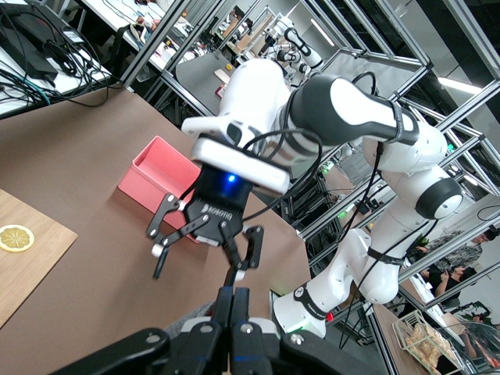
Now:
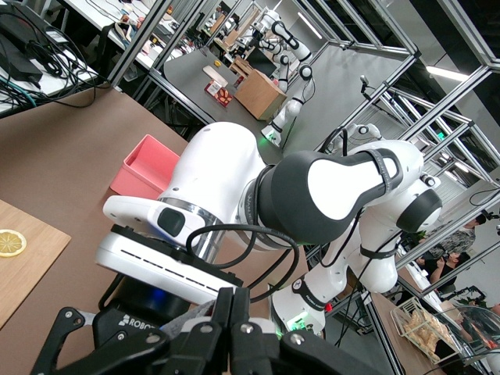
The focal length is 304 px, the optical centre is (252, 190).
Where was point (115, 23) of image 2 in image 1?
[130, 25]
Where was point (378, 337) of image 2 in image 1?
[379, 349]
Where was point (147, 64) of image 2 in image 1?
[159, 66]
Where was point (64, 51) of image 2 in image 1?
[80, 51]
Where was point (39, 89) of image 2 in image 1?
[54, 87]
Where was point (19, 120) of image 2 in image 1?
[33, 117]
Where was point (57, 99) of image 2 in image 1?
[70, 98]
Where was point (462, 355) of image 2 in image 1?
[465, 373]
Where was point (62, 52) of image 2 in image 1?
[78, 52]
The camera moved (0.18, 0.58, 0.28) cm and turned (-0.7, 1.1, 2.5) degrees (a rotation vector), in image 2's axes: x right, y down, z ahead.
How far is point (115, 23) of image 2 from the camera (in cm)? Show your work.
In image 1: (130, 25)
Lens distortion: small
With the camera's turn undone = (130, 25) rotated by (0.7, -1.1, -2.5) degrees = (115, 24)
Shift in y = 24 - 23 = 1 px, too small to triangulate
Estimated depth ≈ 195.2 cm
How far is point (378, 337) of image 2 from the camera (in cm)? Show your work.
In image 1: (379, 349)
Lens distortion: small
With the camera's turn undone = (379, 349) rotated by (0.7, -1.1, -2.5) degrees = (378, 338)
Shift in y = 338 - 337 = 1 px, too small to triangulate
Estimated depth ≈ 159.2 cm
